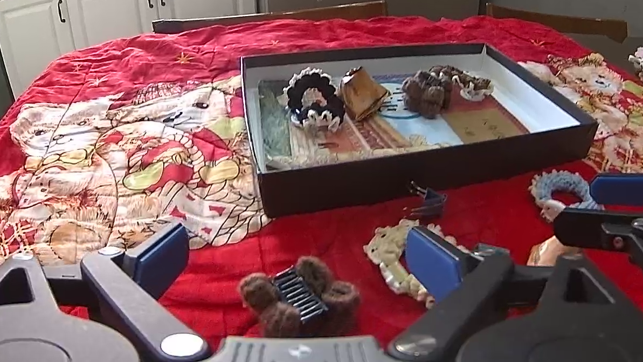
Comparing how far the black box and the cream scrunchie are from the camera, the nearer is the cream scrunchie.
In this image, the depth of the brown triangular packet is roughly 38.1 cm.
The brown triangular packet has a width of 4.6 cm.
